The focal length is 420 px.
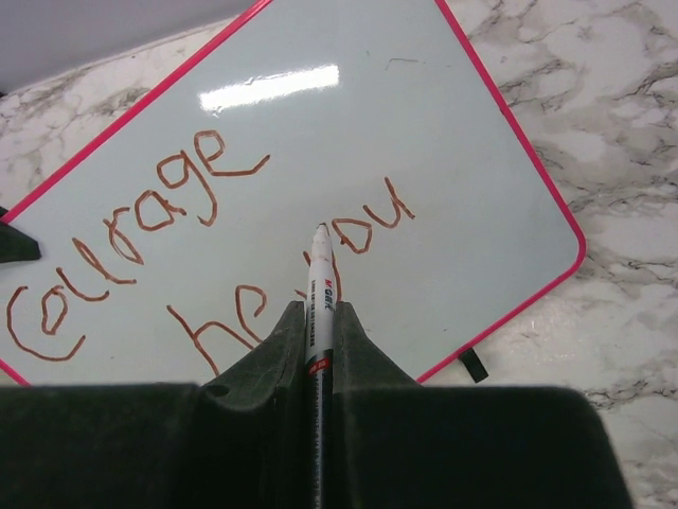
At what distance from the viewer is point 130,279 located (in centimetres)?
31.8

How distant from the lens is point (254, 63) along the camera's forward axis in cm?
29.5

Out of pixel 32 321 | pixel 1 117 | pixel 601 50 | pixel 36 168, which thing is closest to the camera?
pixel 32 321

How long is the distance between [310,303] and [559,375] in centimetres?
29.1

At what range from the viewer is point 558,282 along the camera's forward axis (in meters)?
0.332

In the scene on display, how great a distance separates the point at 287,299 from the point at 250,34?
0.638ft

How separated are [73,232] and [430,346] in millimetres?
289

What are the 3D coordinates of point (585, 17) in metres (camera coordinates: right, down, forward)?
(0.249, -0.244, 0.420)

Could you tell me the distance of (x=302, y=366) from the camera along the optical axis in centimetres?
8.7

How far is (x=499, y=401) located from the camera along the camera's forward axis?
3.5 cm

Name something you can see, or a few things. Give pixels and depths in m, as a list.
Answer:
- marker pen [319,278]: 0.151 m

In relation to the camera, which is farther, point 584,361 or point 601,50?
point 601,50

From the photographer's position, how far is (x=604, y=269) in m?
0.351

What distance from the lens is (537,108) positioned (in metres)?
0.412

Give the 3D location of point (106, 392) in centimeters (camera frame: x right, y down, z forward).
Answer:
(-2.0, 1.1, 3.5)

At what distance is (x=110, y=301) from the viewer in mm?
320

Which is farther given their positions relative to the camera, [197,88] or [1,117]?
[1,117]

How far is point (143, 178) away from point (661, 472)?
440 mm
